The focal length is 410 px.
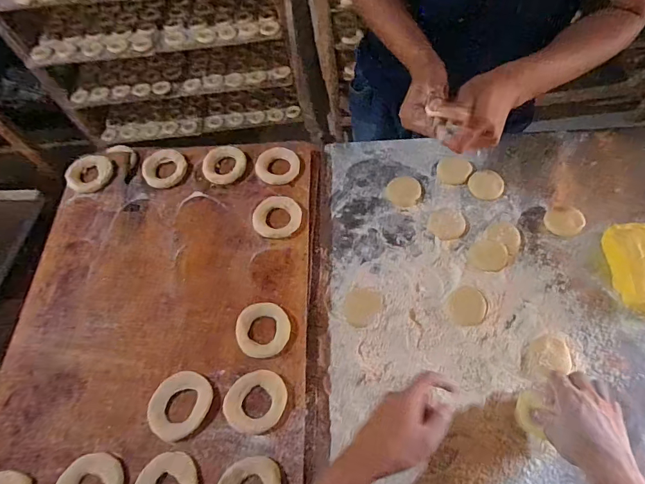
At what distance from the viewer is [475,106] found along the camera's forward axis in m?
0.498

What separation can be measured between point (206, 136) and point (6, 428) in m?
1.463

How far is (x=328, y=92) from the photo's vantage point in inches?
65.72

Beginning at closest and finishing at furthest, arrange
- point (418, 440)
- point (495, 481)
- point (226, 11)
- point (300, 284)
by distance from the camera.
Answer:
point (418, 440) < point (495, 481) < point (300, 284) < point (226, 11)

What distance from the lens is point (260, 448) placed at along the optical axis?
0.522 m

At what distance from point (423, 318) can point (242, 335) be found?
266 mm

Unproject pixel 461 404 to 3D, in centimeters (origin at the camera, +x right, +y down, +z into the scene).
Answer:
(19.4, 22.6, 53.6)

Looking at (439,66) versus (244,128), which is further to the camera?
(244,128)

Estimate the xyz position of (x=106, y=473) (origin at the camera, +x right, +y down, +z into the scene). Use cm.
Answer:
(-26.5, 29.0, 53.8)

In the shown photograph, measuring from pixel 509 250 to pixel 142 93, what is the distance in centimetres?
164.7

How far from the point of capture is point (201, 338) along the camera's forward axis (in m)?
0.611

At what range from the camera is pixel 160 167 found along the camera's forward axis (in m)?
0.768

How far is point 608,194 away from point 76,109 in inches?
71.35

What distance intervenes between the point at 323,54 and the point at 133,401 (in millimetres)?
1350

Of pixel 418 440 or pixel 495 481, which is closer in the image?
pixel 418 440

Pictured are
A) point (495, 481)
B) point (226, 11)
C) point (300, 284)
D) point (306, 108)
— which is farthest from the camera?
point (306, 108)

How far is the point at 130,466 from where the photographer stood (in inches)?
20.99

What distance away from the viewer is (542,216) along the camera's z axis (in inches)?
25.85

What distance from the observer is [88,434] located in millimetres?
564

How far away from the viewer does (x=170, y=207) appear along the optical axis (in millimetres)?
724

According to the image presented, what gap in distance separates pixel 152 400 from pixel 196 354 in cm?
7.7

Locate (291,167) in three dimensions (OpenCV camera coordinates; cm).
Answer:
(-4.9, -12.9, 72.8)

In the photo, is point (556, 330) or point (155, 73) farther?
point (155, 73)
